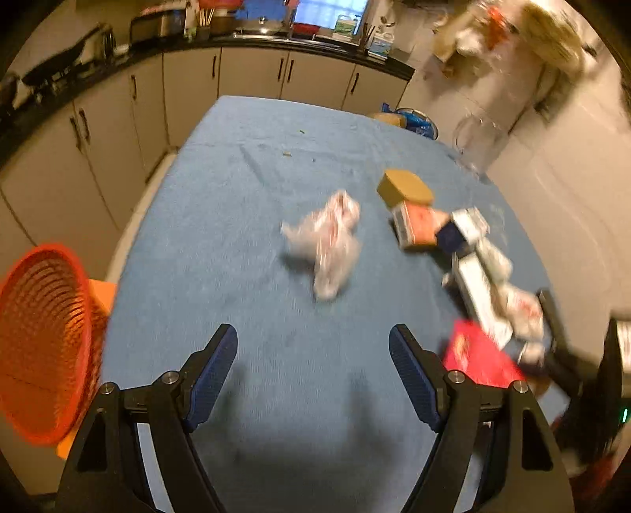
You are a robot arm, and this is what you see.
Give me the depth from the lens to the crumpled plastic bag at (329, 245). 7.1 in
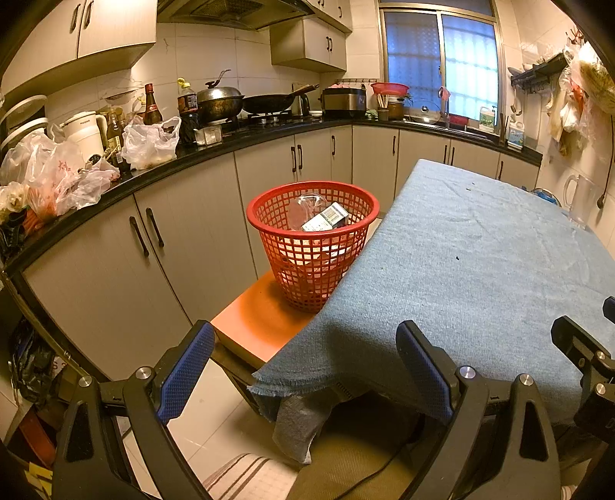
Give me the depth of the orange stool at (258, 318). 16.1 in
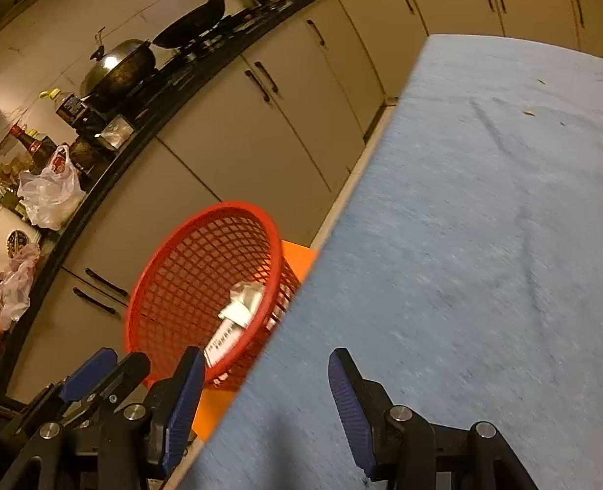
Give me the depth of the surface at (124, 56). 27.0 in
